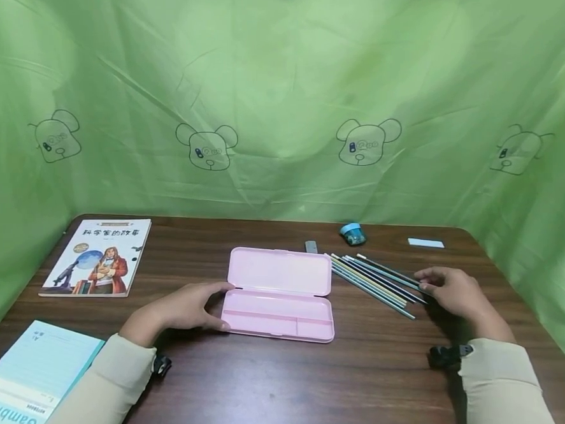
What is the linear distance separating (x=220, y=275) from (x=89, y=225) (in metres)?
0.36

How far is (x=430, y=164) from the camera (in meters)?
0.67

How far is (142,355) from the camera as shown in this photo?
372mm

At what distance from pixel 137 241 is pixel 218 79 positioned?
1.369 ft

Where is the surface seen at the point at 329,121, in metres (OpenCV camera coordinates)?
(0.087, -0.188, 0.577)

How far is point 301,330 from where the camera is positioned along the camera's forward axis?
1.726 feet

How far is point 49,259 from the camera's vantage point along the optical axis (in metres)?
0.58

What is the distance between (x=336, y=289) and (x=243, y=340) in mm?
218

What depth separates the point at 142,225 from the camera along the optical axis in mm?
682

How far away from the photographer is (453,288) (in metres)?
0.56

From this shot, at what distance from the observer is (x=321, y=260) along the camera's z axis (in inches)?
23.84

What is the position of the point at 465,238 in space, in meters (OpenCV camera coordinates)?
(0.434, 0.072, 0.784)

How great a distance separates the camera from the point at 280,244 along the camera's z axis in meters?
0.70

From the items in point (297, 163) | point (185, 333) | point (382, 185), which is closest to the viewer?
point (185, 333)

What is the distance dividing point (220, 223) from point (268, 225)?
0.403 ft

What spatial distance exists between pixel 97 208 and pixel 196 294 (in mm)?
429

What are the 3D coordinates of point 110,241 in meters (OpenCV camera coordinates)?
(-0.394, 0.074, 0.632)

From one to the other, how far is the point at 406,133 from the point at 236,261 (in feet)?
1.41

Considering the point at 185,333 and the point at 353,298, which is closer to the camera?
the point at 185,333

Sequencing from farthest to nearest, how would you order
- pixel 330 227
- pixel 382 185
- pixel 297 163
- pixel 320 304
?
pixel 330 227 > pixel 382 185 > pixel 297 163 > pixel 320 304

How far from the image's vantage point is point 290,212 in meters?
0.75

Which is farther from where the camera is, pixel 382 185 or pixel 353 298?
pixel 382 185

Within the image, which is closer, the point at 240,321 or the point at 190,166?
the point at 240,321
